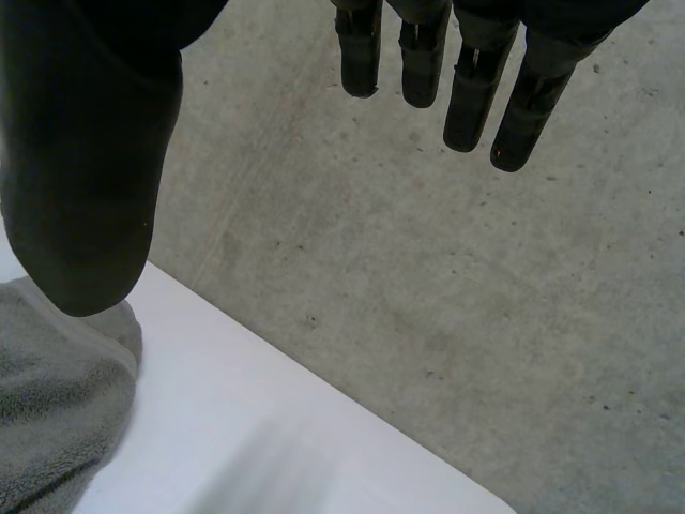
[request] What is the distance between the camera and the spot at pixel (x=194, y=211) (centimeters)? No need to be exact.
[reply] 71 cm
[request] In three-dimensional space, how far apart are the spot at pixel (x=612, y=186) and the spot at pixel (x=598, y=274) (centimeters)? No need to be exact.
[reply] 12 cm
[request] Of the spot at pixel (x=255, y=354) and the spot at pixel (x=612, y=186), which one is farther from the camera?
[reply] the spot at pixel (x=255, y=354)
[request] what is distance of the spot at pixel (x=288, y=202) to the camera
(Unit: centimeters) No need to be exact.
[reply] 67 cm
